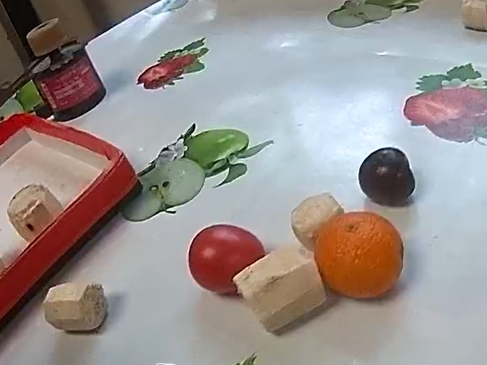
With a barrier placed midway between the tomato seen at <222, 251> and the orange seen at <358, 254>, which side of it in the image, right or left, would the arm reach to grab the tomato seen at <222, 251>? left
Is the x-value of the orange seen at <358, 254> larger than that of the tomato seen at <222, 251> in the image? yes
